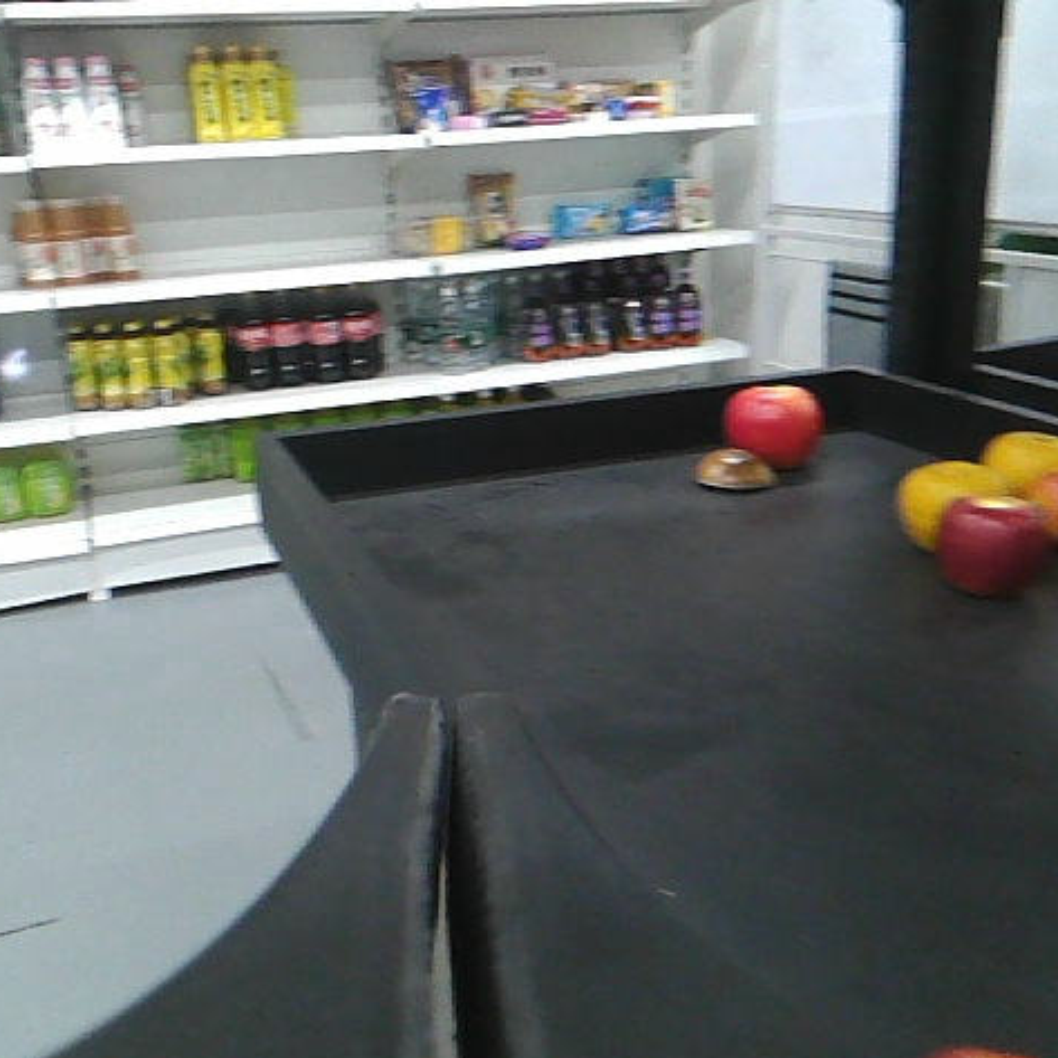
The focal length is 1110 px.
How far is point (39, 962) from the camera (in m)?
1.477
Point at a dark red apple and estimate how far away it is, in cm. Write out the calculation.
Pixel: (996, 546)
Endpoints: (994, 497), (994, 596)
Apparent span = 596 − 497 = 99 px
True span ≈ 7.4 cm
Depth = focal length × true span / apparent span = 1110 × 7.4 / 99 = 83.0 cm
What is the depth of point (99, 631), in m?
2.464
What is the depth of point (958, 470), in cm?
92.8
